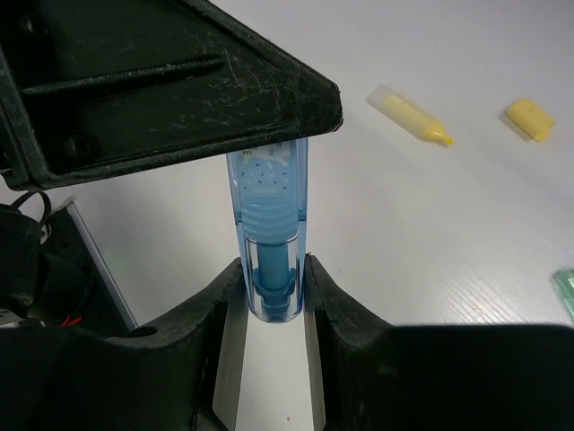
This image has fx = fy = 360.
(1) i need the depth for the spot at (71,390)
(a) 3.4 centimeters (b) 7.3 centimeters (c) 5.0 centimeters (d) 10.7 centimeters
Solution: a
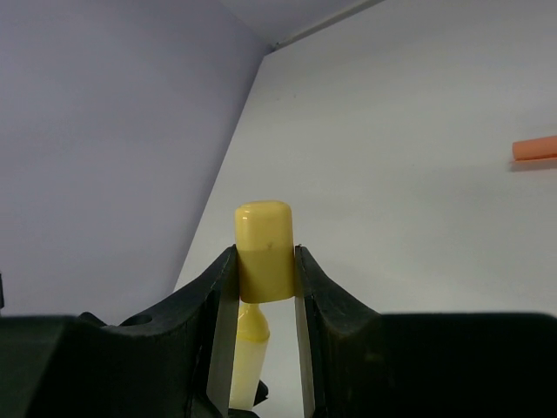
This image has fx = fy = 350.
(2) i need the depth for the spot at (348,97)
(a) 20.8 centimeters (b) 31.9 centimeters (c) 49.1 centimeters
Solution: c
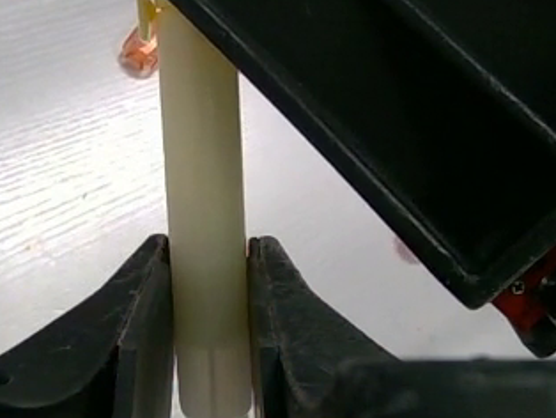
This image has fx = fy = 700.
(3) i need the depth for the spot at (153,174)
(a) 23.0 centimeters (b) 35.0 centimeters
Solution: b
